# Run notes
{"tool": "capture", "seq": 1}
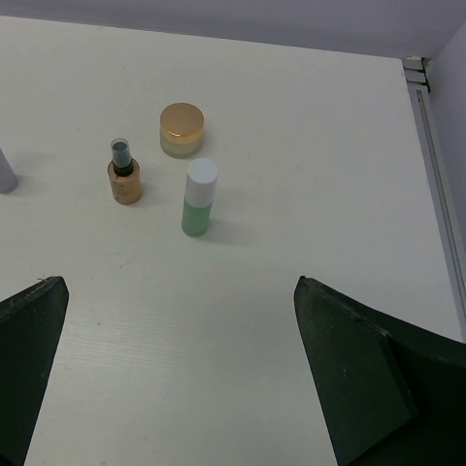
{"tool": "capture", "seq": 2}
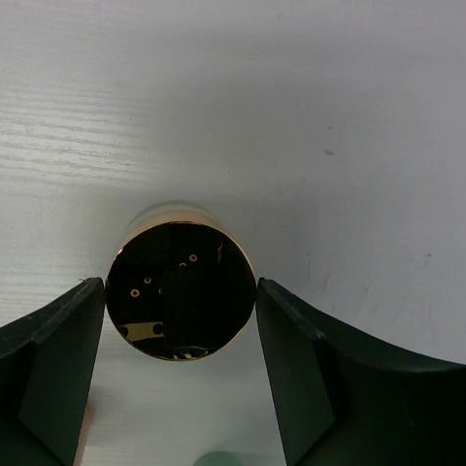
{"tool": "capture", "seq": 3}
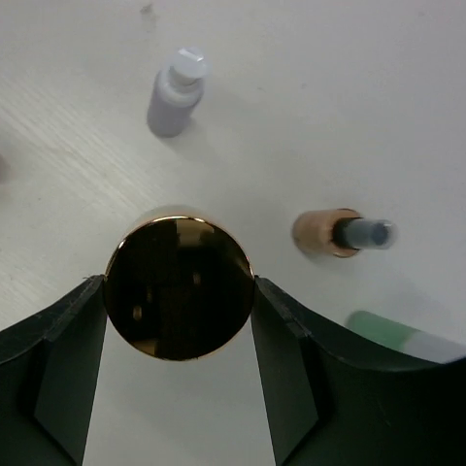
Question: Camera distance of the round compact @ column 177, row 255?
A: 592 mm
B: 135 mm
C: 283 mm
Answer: B

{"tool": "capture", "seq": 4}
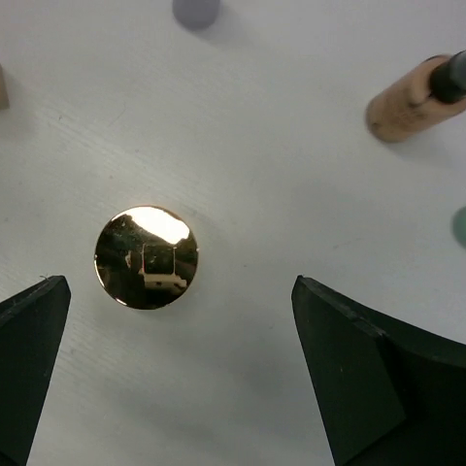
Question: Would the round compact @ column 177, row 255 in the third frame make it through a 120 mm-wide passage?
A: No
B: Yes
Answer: B

